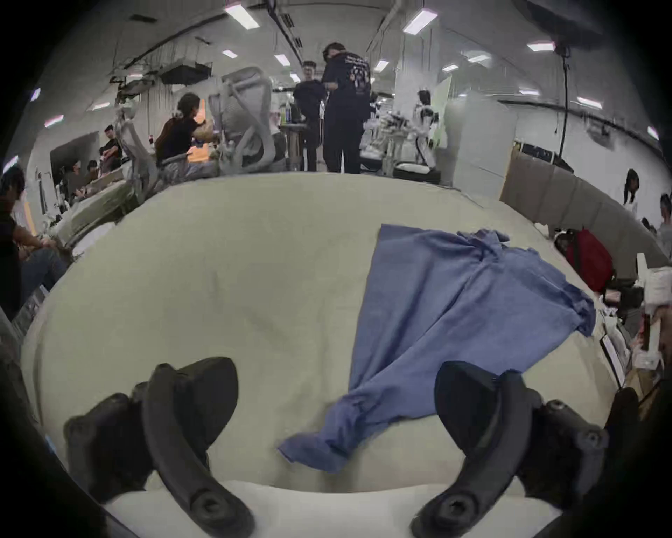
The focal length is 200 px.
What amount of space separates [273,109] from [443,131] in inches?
122.58

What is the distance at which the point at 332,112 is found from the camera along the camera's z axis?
129.4cm

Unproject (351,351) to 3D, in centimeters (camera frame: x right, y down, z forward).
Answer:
(1.5, 8.5, 19.5)

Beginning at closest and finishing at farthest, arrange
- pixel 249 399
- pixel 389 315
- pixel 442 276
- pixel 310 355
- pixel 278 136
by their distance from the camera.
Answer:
pixel 249 399 → pixel 310 355 → pixel 389 315 → pixel 442 276 → pixel 278 136

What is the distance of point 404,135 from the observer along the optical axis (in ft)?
8.855

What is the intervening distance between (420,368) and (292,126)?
1.530 metres

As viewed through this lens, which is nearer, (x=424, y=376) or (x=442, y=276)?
(x=424, y=376)

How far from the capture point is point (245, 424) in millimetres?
130

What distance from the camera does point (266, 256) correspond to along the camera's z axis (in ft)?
1.042

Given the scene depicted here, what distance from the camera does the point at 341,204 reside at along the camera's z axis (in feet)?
1.720

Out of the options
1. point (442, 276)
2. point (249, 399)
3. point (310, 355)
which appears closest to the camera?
point (249, 399)

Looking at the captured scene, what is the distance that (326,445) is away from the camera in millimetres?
115

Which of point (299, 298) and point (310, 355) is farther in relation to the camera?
point (299, 298)

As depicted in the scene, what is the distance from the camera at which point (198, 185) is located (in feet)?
2.469

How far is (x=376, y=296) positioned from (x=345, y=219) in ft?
0.793

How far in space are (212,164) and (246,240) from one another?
4.039 ft

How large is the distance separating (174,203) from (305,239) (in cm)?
63.1

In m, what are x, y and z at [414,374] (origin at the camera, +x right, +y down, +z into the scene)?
(0.076, 0.103, 0.168)

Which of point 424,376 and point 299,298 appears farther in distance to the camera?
point 299,298

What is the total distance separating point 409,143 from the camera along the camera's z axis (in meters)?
2.767

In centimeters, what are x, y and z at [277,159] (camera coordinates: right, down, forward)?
(-37.7, -70.4, 111.2)

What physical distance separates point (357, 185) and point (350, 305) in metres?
0.601

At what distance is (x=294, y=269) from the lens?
0.295 metres
